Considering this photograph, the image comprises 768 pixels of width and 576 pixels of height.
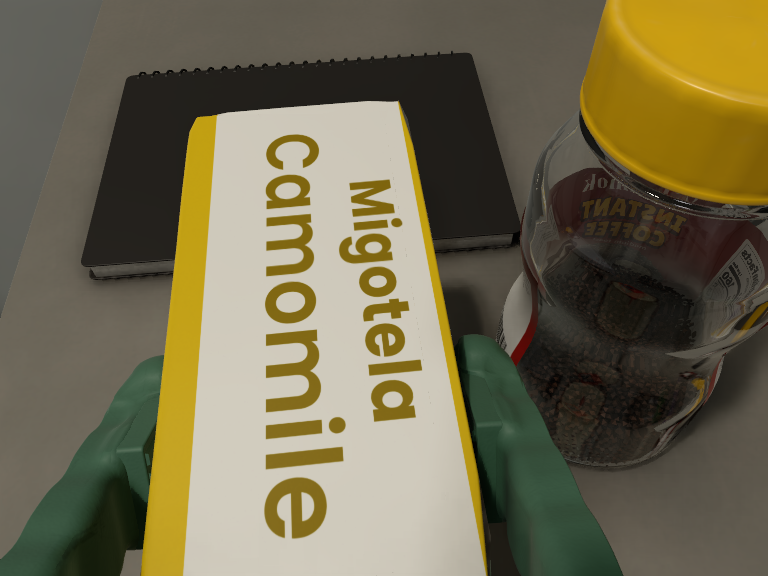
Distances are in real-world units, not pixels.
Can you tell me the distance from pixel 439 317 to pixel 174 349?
0.192 ft

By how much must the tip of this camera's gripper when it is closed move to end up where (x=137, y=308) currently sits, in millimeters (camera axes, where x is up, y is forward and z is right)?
(21, 132, -99)

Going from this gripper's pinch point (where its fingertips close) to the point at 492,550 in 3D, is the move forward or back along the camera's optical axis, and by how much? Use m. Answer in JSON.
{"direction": "forward", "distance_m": 0.064}

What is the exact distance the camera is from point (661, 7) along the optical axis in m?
0.148

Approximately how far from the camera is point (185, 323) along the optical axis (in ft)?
0.480

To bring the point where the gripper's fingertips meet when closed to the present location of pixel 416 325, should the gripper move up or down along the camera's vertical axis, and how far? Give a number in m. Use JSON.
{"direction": "up", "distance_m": 0.023}

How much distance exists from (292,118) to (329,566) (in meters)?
0.123

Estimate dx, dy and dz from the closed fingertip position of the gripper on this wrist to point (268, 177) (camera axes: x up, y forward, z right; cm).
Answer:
(6.0, 0.0, -1.5)

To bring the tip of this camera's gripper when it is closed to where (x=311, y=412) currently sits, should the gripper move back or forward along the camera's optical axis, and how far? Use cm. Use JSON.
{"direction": "back", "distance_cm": 4.1}

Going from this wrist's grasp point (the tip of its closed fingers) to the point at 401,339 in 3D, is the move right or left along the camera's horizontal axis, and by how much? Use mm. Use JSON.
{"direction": "right", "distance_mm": 20}

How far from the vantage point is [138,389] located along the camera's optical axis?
15.7cm

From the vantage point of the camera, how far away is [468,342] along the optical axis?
16.3 cm

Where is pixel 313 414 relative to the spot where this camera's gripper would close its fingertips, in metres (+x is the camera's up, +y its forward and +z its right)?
(0.005, -0.041, 0.002)

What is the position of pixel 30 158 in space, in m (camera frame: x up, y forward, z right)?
(0.142, 0.715, -0.387)

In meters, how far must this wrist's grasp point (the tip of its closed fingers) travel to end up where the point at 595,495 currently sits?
0.131

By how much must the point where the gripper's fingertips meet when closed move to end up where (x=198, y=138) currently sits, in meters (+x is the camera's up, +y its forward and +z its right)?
(0.073, 0.010, -0.036)

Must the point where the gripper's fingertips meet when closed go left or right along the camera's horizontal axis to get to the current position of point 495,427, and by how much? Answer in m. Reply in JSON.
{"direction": "right", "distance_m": 0.039}

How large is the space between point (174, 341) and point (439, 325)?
5.8 centimetres

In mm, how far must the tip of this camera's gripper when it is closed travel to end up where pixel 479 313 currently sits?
141

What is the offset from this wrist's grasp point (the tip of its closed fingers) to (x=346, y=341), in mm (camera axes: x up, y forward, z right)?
(19, -31, 8)
